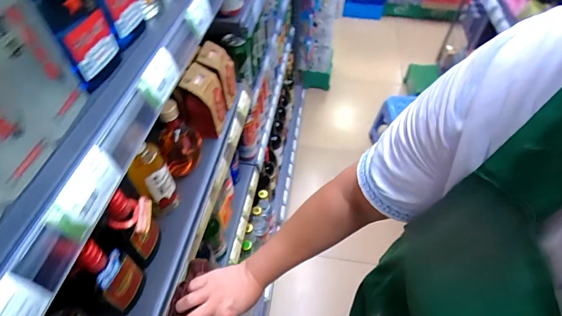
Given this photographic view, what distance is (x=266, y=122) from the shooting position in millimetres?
1243

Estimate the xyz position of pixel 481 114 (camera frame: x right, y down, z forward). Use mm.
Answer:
(131, -28, 216)

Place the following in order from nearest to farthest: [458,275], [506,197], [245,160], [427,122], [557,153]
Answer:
[557,153]
[506,197]
[458,275]
[427,122]
[245,160]

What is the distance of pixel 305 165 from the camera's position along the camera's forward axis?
1877mm

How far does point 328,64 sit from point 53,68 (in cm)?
214.8

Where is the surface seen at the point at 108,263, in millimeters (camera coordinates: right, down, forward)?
(-216, 131, 413)

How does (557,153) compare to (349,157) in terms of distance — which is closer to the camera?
(557,153)

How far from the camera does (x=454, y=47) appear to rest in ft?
7.182

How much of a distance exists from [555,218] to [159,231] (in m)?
0.512

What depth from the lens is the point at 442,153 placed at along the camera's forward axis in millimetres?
256

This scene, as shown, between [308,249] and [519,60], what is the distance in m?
0.340

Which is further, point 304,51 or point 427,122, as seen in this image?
point 304,51

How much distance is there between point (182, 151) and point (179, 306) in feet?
0.866

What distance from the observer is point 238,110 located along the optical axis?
781mm

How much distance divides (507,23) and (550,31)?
1.393 meters

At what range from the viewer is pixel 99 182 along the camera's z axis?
0.278 m

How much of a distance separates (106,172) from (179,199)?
349 mm

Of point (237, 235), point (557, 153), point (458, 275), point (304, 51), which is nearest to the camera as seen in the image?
point (557, 153)

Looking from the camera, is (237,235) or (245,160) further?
(245,160)

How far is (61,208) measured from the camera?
0.804 ft

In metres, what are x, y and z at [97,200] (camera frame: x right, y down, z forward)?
(-0.153, 0.036, 0.277)

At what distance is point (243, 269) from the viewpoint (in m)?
0.515

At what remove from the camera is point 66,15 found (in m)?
0.277
